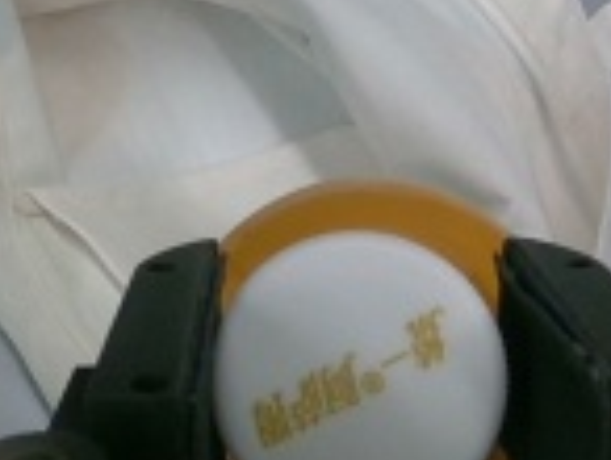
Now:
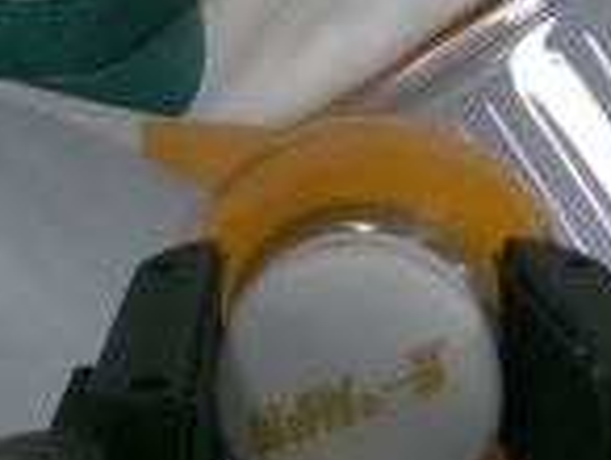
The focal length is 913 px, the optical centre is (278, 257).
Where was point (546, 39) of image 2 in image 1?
out of view
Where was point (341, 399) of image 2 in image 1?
moved
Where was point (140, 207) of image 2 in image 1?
out of view
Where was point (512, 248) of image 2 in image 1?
on the gripper
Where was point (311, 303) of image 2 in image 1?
moved
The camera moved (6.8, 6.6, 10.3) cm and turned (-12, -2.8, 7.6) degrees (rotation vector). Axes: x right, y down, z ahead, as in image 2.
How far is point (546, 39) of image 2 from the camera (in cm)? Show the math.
Match in image 1: out of view, so can't triangulate
Estimated depth ≈ 25.8 cm
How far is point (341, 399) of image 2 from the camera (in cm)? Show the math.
Match in image 1: it moved, so can't triangulate
Estimated depth ≈ 9.2 cm
